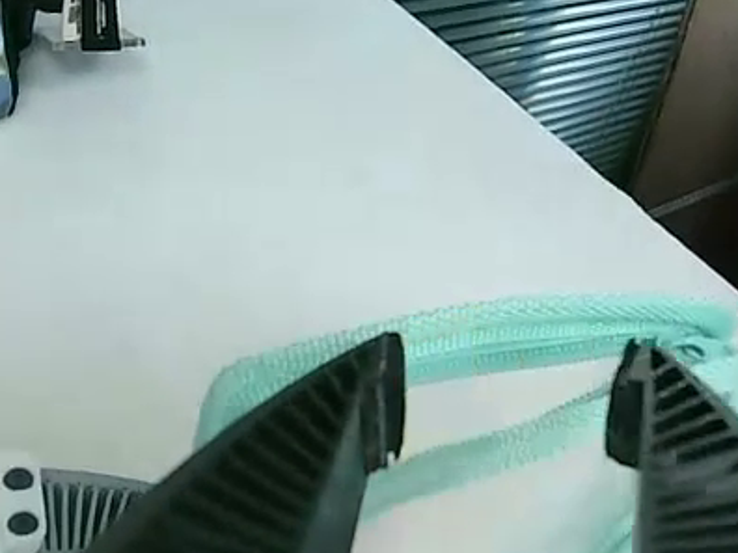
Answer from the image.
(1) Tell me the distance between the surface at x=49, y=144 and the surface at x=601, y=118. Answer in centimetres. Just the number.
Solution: 83.5
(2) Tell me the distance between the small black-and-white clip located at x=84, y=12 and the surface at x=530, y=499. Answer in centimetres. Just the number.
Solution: 33.3
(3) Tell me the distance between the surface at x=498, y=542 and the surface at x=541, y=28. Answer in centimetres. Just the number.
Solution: 73.5
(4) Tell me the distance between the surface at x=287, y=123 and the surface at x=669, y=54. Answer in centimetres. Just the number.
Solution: 73.4
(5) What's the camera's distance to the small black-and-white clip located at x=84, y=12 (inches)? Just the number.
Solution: 17.8
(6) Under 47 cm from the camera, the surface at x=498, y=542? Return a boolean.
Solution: True
